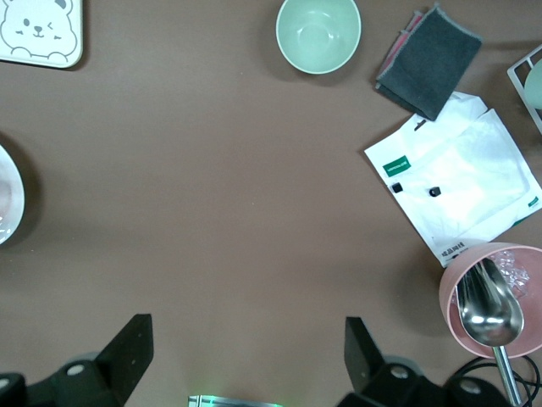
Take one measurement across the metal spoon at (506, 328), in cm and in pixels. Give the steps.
True size ≈ 7.6 cm
Opposite edges: (481, 343), (523, 319)
Size in the image = √((523 - 481)² + (343 - 319)²) = 48 px
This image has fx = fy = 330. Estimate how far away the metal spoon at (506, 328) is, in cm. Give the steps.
Distance from the camera = focal length · true size / size in the image = 330 · 7.6 / 48 = 52.2 cm
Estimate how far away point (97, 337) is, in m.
0.628
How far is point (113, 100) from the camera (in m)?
0.531
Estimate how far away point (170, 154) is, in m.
0.550
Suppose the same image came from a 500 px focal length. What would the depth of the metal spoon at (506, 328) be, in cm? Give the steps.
Distance from the camera = focal length · true size / size in the image = 500 · 7.6 / 48 = 79.2 cm
